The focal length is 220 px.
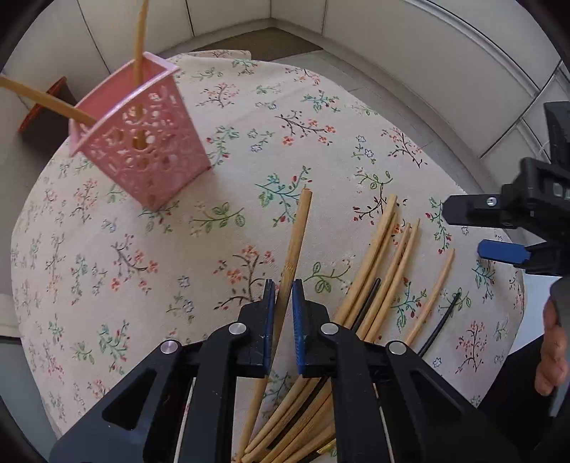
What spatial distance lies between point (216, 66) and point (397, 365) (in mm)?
348

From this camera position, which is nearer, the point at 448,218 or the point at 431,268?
the point at 448,218

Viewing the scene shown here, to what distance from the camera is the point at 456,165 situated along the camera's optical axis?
51.9 cm

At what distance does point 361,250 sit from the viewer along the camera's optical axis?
0.523 feet

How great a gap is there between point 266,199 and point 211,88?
0.179 m

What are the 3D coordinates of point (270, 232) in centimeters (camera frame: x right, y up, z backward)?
(-1.0, 0.0, -16.2)

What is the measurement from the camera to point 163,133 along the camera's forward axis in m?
0.117

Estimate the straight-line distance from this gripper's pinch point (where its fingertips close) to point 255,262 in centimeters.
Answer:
3.5

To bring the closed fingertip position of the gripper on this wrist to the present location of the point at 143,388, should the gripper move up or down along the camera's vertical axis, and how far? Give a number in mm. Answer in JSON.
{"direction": "down", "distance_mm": 16}

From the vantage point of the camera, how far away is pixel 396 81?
537 mm

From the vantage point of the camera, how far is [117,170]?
0.351ft

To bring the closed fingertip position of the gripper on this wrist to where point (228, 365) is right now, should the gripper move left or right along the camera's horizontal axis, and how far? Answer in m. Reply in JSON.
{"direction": "left", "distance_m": 0.018}

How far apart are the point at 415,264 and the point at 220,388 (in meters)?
0.166

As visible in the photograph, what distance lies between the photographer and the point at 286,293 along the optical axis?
0.118m

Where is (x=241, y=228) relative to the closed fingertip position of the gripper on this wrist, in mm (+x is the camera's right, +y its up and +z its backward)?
(-33, 38, -32)

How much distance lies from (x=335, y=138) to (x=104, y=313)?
27.0 centimetres

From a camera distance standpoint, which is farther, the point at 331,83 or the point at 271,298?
the point at 331,83

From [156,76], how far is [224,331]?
132 mm

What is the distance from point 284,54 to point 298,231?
899 millimetres

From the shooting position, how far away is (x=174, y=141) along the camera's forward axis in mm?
128

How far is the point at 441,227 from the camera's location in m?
0.167

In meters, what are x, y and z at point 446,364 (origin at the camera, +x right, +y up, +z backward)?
(0.141, -0.116, -0.127)

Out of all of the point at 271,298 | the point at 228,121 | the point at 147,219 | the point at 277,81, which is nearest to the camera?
the point at 271,298

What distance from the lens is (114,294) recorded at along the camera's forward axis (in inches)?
5.59

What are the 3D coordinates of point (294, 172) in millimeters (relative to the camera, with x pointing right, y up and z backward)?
(7, 50, -179)

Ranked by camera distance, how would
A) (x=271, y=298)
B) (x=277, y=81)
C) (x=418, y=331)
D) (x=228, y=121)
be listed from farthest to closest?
(x=277, y=81)
(x=228, y=121)
(x=418, y=331)
(x=271, y=298)

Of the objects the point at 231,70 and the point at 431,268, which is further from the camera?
the point at 231,70
